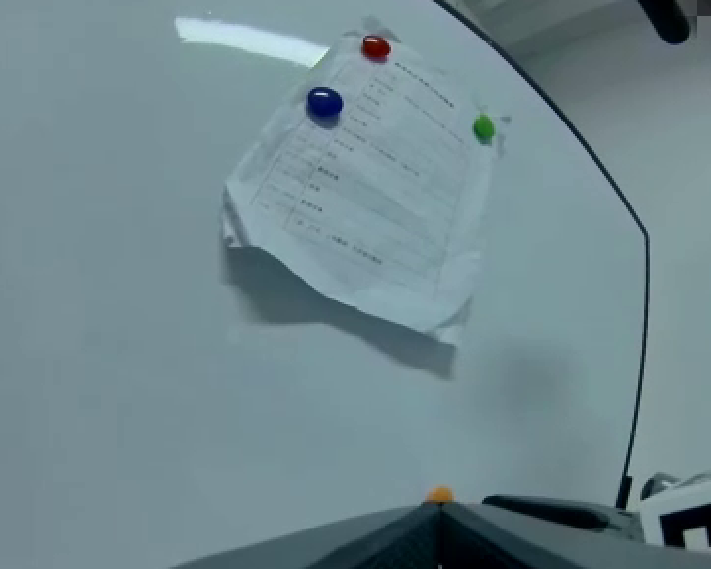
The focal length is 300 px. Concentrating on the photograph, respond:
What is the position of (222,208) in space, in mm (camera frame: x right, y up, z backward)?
(-89, 52, -204)

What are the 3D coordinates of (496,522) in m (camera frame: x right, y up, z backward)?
(0.043, -0.078, -0.070)

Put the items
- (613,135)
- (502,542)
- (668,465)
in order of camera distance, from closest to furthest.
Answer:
(502,542) < (668,465) < (613,135)

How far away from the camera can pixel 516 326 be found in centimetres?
28.1

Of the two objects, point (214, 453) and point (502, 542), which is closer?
point (502, 542)

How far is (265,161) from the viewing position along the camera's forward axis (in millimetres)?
219

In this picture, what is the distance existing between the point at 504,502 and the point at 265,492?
17.1cm

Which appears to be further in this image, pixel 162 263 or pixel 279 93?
pixel 279 93

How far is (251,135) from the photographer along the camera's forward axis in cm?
22.1

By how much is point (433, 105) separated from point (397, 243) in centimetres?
16.9

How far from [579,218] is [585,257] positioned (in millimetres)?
63

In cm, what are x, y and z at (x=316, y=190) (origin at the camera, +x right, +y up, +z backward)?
(-2.9, 6.9, -22.9)

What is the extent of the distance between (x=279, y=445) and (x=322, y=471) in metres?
0.037

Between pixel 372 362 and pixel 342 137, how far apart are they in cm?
18.2

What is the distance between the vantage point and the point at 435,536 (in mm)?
78

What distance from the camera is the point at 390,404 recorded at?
216 mm

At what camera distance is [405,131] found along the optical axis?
273 mm

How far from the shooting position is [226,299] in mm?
194

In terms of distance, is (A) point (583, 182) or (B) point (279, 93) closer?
(B) point (279, 93)

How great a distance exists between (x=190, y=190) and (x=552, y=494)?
1.586ft

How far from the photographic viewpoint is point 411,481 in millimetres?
206

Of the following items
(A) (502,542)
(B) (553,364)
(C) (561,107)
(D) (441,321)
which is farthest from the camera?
(C) (561,107)

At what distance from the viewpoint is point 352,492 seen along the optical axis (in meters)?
0.189
